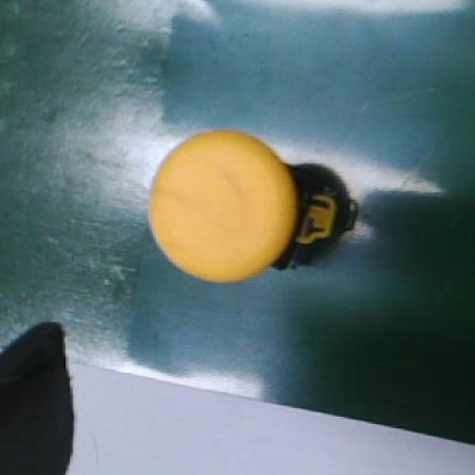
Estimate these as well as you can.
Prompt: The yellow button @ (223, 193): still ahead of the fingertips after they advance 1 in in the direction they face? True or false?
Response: True

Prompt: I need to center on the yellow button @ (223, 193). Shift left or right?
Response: Left

